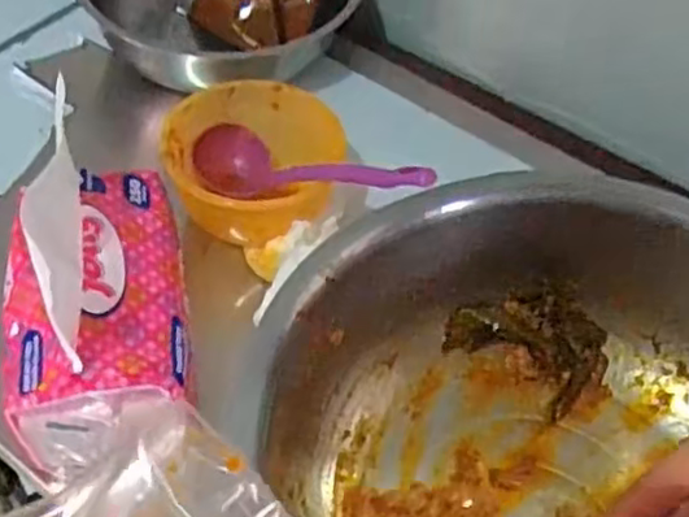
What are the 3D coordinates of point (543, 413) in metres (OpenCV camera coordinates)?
(0.140, 0.109, 0.585)

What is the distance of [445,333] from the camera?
593 millimetres

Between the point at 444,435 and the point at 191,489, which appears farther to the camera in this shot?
the point at 444,435

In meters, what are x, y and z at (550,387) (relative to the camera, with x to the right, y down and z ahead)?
(0.146, 0.091, 0.588)

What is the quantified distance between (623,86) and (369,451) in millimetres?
449

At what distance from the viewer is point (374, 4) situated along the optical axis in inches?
32.65

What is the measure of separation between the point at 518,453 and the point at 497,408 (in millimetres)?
34

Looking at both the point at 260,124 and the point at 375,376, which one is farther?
the point at 260,124

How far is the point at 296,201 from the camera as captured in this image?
61.7 centimetres

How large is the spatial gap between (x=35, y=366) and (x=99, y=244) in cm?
8.4

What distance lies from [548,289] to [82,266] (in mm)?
315

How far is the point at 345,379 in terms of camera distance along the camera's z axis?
1.830ft

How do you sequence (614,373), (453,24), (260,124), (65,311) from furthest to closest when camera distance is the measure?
(453,24), (260,124), (614,373), (65,311)

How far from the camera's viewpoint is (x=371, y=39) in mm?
834

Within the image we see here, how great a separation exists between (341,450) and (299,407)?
0.199ft

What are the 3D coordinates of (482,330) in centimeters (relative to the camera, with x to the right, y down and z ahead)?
(9.8, 5.2, 59.3)

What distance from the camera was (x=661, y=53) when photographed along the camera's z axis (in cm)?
76.4

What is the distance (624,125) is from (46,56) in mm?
549

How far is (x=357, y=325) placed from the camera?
1.864 feet

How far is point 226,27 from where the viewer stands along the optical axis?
0.76 metres

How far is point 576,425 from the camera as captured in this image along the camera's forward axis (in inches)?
22.96

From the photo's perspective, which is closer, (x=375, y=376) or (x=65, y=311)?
(x=65, y=311)

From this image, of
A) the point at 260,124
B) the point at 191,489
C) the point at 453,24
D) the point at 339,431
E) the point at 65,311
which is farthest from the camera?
the point at 453,24
